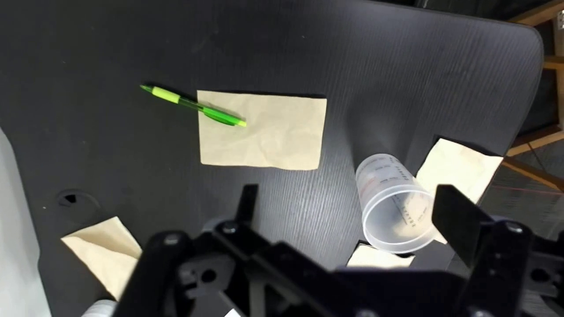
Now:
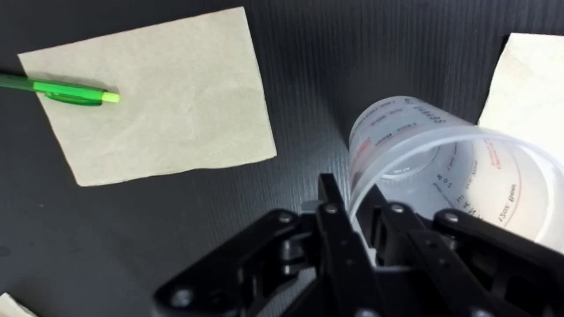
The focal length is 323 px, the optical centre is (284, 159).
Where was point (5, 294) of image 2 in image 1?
[115, 217]
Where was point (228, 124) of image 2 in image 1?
[298, 148]
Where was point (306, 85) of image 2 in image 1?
[344, 139]
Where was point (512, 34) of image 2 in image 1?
[440, 139]
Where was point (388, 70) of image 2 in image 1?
[384, 141]
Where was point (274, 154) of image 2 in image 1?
[316, 168]
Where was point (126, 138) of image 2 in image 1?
[240, 144]
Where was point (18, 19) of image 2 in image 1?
[206, 74]
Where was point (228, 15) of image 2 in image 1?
[318, 101]
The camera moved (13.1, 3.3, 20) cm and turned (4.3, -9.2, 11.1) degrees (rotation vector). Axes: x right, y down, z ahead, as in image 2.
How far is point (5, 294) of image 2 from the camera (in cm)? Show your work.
Same point in image 1: (115, 217)
Lens distortion: small
With the camera's turn undone = (115, 217) rotated by (-4.3, 9.2, -11.1) degrees = (189, 263)
Shift in x = 189 - 5 = 184 px
Pixels from centre = 189 - 284 = -95 px
Depth = (focal length * move right - pixels from centre * move ahead) / shift = (323 * 13.1 - (-95) * 20) / 184 = (4231.3 - (-1900)) / 184 = 6131.3 / 184 = 33.3 cm
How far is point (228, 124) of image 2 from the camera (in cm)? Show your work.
Same point in image 1: (298, 148)
Lens distortion: small
With the camera's turn undone = (298, 148) rotated by (-4.3, 9.2, -11.1) degrees = (350, 165)
Shift in x = 350 - 228 = 122 px
Pixels from centre = 350 - 284 = 66 px
Depth = (focal length * move right - pixels from centre * move ahead) / shift = (323 * 13.1 - 66 * 20) / 122 = (4231.3 - 1320) / 122 = 2911.3 / 122 = 23.9 cm
